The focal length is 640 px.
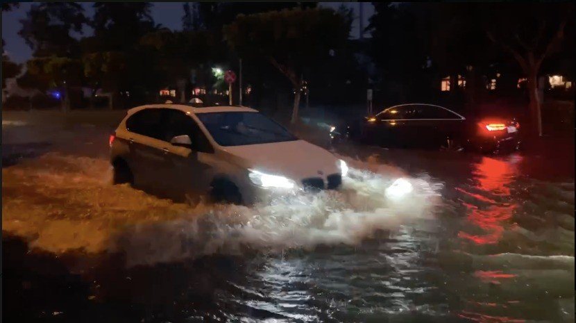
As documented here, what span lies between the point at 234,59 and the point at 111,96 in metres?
22.5

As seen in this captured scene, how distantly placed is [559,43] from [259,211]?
15.5 meters

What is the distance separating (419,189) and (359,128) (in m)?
7.20

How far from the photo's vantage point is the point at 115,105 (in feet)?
180

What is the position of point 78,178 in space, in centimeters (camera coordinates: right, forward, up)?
(-401, 1216, -33)

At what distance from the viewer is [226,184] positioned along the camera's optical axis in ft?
26.0

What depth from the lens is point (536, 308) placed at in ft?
16.8

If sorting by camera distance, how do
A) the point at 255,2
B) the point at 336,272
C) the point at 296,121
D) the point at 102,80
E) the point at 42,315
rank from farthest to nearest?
the point at 102,80 → the point at 255,2 → the point at 296,121 → the point at 336,272 → the point at 42,315

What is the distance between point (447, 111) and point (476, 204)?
713 centimetres

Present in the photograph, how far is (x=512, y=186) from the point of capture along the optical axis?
11000mm

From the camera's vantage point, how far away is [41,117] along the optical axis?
1652 inches

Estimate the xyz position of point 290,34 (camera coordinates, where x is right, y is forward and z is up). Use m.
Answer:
(0.10, 25.33, 5.05)

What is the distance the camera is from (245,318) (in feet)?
16.2

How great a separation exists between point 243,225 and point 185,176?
1.33 metres

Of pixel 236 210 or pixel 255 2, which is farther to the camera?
pixel 255 2

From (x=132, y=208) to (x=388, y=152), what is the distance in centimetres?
906

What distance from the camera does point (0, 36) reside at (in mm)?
9125

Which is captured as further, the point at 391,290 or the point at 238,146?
the point at 238,146

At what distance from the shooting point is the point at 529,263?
630 cm

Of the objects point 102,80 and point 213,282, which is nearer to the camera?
point 213,282

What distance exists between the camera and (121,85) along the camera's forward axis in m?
51.7

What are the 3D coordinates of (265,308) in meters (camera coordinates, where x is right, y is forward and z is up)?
(-0.18, 5.15, -1.18)

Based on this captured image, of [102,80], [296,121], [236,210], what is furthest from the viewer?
[102,80]
